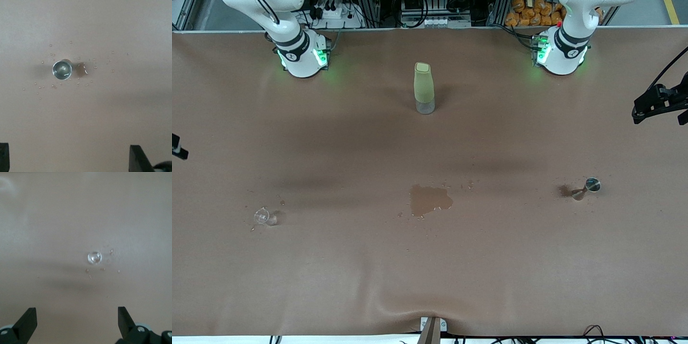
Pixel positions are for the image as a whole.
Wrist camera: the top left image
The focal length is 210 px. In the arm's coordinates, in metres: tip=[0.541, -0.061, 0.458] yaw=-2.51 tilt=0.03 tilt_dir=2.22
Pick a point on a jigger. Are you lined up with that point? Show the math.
Jigger: pixel (62, 70)
Spot straight below the gripper: (79, 80)
Gap right in the picture ≈ -0.038 m
Gap up in the picture ≈ 0.041 m
Picture right, in the arm's axes = (cos(yaw), sin(yaw)) = (cos(-2.51), sin(-2.51)) = (-0.807, -0.590)
Picture up, in the arm's axes = (-sin(yaw), cos(yaw)) = (0.590, -0.807)
Move = gap right × picture right + gap up × picture up = -0.038 × (-0.807, -0.590) + 0.041 × (0.590, -0.807) = (0.055, -0.011) m
Goal = tip + move = (0.541, -0.061) + (0.055, -0.011) = (0.596, -0.072) m
Distance to move = √(0.055² + (-0.011)²) = 0.056 m
Lined up (within 0.02 m)? 0.056 ≥ 0.02, so no
